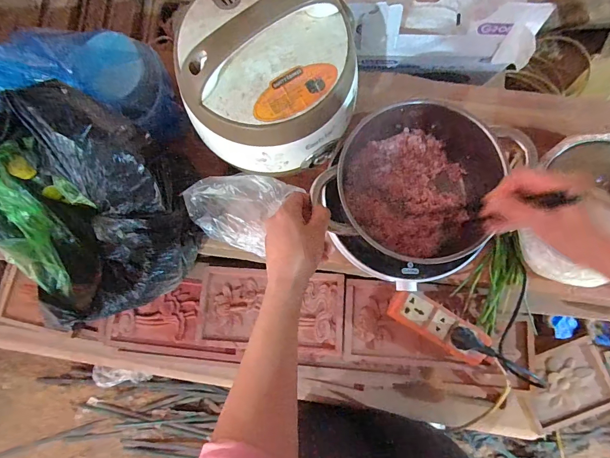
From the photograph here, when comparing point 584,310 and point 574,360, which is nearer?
point 584,310

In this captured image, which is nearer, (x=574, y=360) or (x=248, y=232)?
(x=248, y=232)

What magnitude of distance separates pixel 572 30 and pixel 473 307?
1.412 metres

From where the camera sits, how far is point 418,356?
59.0 cm

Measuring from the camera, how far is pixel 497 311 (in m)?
0.606

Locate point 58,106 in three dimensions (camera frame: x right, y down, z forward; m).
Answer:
(-0.295, -0.146, 0.414)

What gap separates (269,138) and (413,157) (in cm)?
22.6

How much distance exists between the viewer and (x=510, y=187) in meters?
0.361

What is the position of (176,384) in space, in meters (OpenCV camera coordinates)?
(-0.476, 0.572, 1.291)

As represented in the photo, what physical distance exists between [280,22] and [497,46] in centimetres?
37.5

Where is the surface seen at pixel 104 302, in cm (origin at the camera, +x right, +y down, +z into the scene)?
(-28.3, 10.3, 49.1)

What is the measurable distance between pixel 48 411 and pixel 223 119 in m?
1.517

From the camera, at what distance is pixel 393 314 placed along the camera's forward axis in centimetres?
57.3

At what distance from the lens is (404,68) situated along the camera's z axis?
67.6cm

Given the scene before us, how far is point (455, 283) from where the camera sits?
0.610m

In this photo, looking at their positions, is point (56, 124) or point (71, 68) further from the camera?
point (71, 68)

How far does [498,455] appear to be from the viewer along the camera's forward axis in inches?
48.90

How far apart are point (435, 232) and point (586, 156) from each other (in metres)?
0.299

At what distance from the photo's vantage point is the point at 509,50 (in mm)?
583

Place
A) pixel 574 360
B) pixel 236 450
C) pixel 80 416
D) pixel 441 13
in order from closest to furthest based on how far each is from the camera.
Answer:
pixel 236 450 < pixel 441 13 < pixel 574 360 < pixel 80 416

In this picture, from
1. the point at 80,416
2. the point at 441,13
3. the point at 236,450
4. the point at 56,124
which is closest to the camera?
the point at 236,450

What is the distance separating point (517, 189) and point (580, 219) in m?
0.057

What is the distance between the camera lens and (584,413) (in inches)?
27.70
